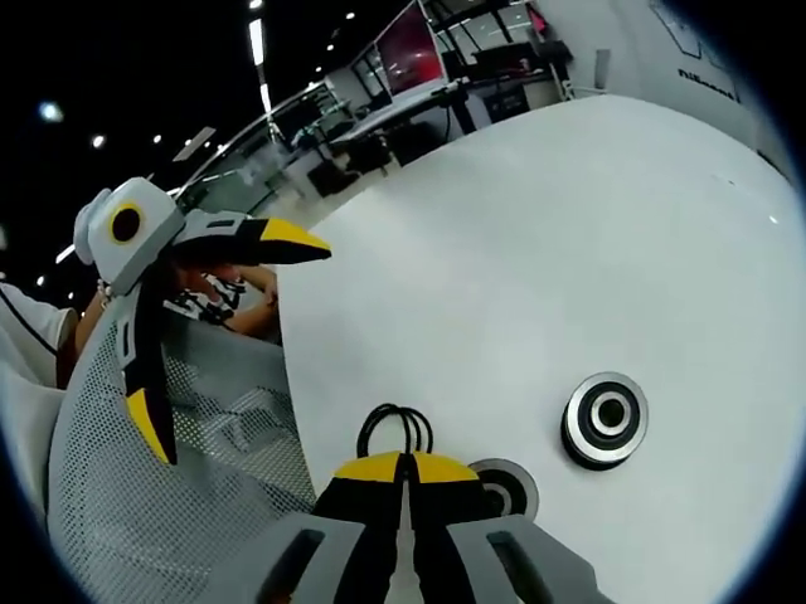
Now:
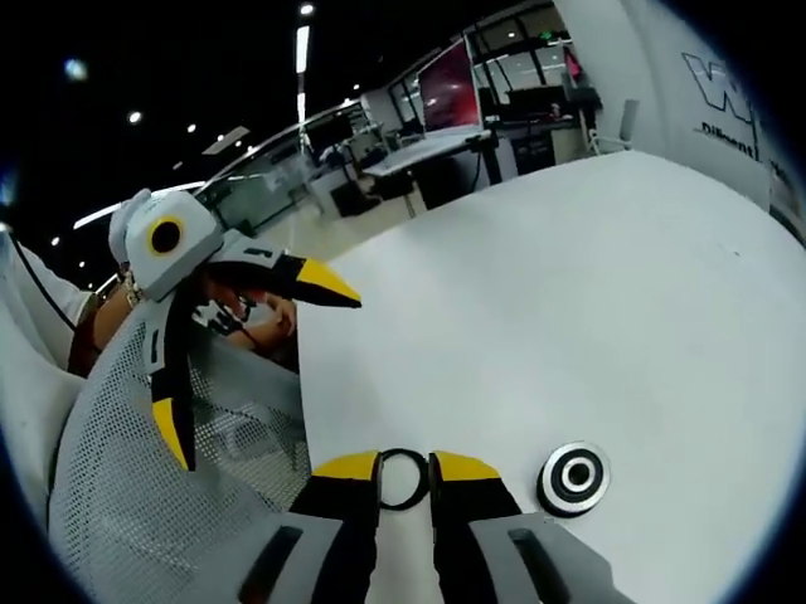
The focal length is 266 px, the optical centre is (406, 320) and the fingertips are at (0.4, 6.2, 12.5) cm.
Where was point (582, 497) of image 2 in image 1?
[618, 442]
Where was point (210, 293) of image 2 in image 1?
[183, 282]
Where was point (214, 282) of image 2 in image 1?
[185, 269]
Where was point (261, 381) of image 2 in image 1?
[242, 359]
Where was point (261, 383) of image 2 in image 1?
[244, 361]
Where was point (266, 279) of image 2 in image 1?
[231, 249]
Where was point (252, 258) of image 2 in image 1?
[215, 230]
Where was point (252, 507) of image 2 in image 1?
[253, 500]
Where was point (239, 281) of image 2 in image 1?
[206, 258]
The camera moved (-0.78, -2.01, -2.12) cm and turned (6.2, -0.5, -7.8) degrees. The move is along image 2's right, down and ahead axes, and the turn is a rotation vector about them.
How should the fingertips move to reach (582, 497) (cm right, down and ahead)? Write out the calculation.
Match in image 1: (618, 442)
Lens distortion: too large to triangulate
Depth ≈ 9.2 cm
Right of the camera ≈ 9.1 cm
Down from the camera ≈ 9.1 cm
Offset = (right, down, depth) - fingertips = (9.1, 9.1, 9.2) - (0.4, 6.2, 12.5) = (8.7, 2.9, -3.3) cm
Is that point where the fingertips would close? no
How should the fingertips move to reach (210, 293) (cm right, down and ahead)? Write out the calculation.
Match in image 1: (183, 282)
Lens distortion: too large to triangulate
Depth ≈ 19.7 cm
Right of the camera ≈ -18.0 cm
Down from the camera ≈ -2.5 cm
Offset = (right, down, depth) - fingertips = (-18.0, -2.5, 19.7) - (0.4, 6.2, 12.5) = (-18.4, -8.7, 7.2) cm
Is that point where the fingertips would close? no
